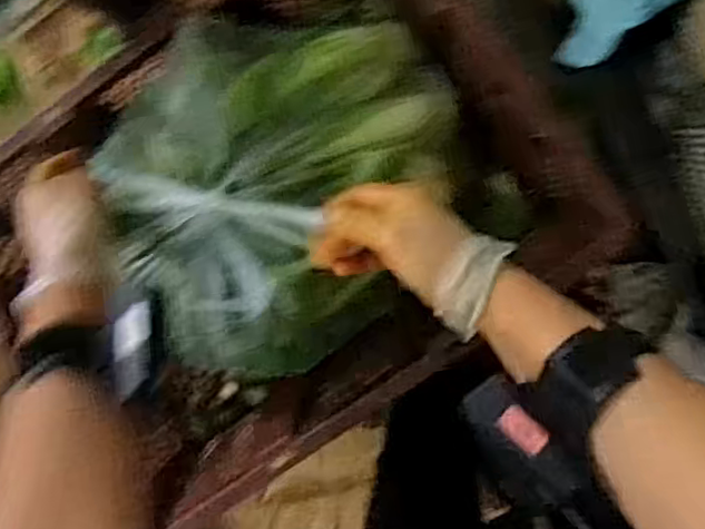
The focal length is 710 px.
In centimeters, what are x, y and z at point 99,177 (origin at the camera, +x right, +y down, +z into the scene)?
(-19.3, -6.7, 52.0)

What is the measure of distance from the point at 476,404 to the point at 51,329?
0.257 meters

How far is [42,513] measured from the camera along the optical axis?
1.138 feet

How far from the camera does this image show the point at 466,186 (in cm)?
62.9

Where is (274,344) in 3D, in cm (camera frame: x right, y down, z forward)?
(-5.5, 5.2, 49.5)

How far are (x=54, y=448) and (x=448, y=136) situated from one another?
0.378 m

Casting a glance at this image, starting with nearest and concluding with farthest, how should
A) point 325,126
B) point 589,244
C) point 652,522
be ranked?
point 652,522, point 325,126, point 589,244

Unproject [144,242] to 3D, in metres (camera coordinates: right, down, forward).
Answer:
(-0.155, -0.018, 0.516)

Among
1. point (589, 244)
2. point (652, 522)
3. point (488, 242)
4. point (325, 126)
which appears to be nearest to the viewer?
point (652, 522)

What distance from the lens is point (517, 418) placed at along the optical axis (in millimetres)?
398

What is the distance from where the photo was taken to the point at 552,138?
1151mm

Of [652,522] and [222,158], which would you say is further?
[222,158]

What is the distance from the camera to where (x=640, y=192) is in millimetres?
1123

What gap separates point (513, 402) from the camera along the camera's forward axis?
40.5 cm

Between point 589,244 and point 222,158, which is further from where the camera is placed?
point 589,244

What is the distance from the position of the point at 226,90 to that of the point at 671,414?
0.326m

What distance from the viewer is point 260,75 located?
19.03 inches

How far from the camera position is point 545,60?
1.098m

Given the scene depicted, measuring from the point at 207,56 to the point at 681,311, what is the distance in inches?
37.21

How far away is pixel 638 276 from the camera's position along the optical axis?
3.842 ft

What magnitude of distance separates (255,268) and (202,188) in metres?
0.072

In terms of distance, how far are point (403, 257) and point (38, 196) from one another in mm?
268
